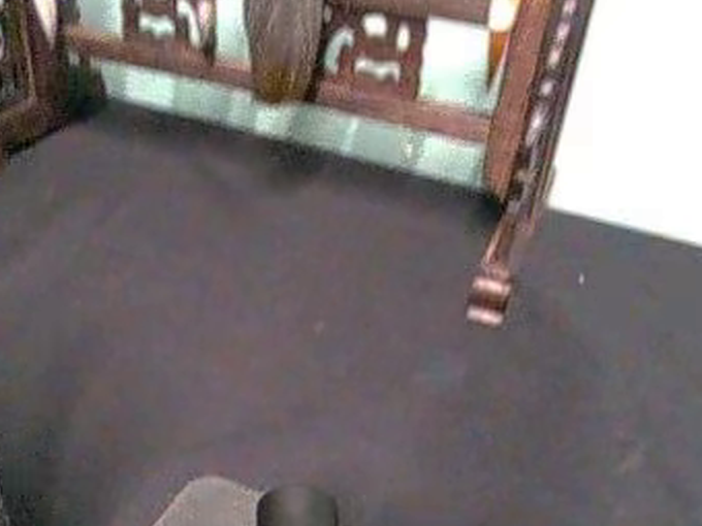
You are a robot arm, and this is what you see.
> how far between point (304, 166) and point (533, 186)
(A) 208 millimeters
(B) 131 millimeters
B
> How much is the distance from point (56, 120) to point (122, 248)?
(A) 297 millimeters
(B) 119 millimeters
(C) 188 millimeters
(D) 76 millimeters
B
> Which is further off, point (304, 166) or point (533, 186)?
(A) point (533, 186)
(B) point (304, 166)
B
